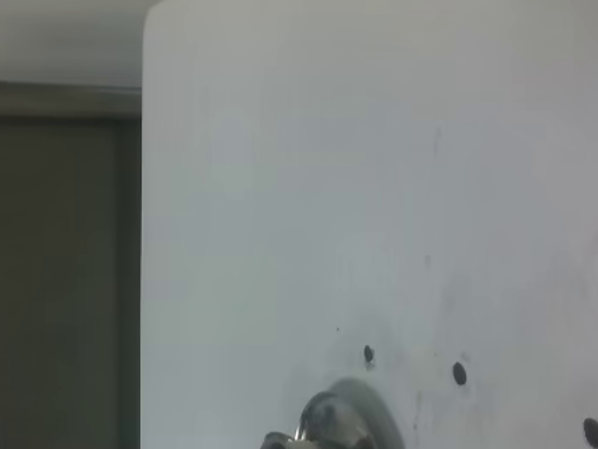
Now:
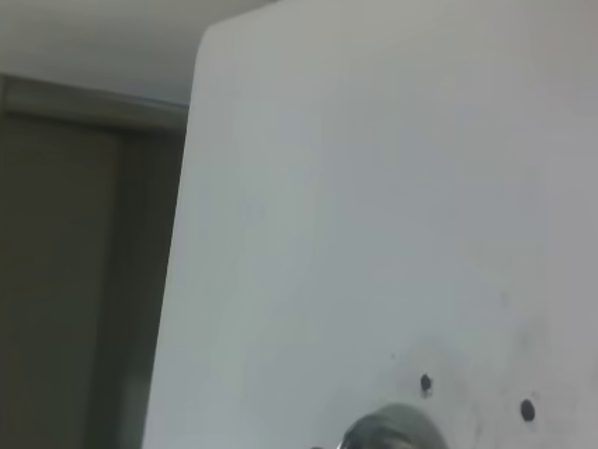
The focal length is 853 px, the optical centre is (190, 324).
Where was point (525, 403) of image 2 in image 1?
[457, 366]
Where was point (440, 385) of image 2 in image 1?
[380, 355]
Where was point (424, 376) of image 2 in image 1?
[366, 348]
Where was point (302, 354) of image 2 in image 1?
[261, 334]
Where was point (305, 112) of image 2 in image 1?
[236, 84]
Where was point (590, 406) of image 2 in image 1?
[514, 364]
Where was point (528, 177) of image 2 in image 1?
[434, 127]
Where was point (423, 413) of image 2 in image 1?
[369, 385]
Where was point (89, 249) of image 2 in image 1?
[93, 243]
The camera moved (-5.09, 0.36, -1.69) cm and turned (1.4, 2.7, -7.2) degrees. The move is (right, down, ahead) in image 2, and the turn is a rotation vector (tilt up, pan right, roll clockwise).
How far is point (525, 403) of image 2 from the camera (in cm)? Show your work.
Match in image 1: (457, 366)
Lens distortion: small
Without the rotation = (457, 366) rotated by (-1.4, -2.7, 7.2) degrees = (406, 416)
Disparity in x = 406 - 525 = -119 px
Pixels from centre = 406 - 190 = 216 px
Depth = (focal length × move right - pixels from centre × move ahead) / disparity = (853 × (-5.09) - 216 × (-1.69)) / (-119) = (-4341.77 - (-365.04)) / (-119) = -3976.73 / (-119) = 33.4 cm
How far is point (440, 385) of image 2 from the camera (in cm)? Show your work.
Match in image 1: (380, 355)
Lens distortion: small
Without the rotation = (380, 355) rotated by (-1.4, -2.7, 7.2) degrees = (332, 396)
Disparity in x = 332 - 440 = -108 px
Pixels from centre = 332 - 190 = 142 px
Depth = (focal length × move right - pixels from centre × move ahead) / disparity = (853 × (-5.09) - 142 × (-1.69)) / (-108) = (-4341.77 - (-239.98)) / (-108) = -4101.79 / (-108) = 38.0 cm
